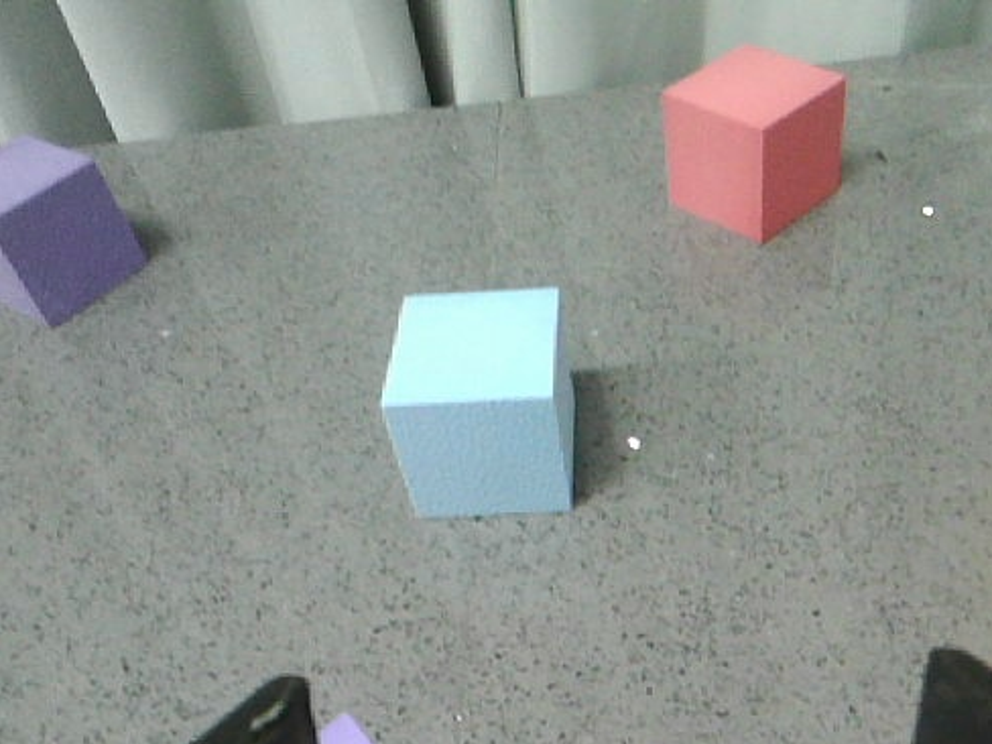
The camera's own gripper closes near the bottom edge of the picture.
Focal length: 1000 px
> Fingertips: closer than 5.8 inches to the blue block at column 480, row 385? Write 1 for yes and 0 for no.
0
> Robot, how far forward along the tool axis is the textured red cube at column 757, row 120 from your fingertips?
~376 millimeters
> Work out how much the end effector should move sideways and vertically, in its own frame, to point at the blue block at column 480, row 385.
49 millimeters to the left, 24 millimeters down
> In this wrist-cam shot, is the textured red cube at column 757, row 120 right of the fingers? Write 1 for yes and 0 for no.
1
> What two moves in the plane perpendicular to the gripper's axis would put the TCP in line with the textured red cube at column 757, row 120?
61 millimeters to the right, 57 millimeters up
